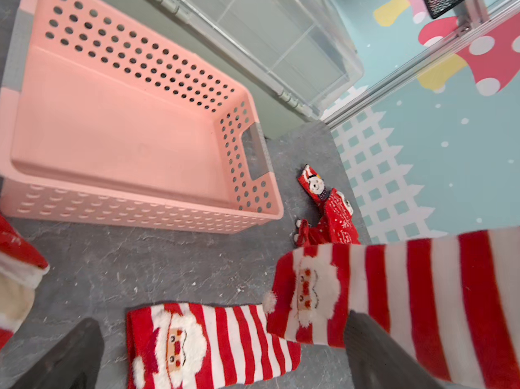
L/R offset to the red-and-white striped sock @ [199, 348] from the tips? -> Left: 2.2cm.
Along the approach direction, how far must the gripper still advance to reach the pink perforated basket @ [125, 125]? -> 27.3cm.
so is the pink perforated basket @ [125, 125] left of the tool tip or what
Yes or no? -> Yes.
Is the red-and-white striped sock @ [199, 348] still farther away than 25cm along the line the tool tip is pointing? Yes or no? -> No.
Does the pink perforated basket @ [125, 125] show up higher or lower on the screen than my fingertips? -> Higher.
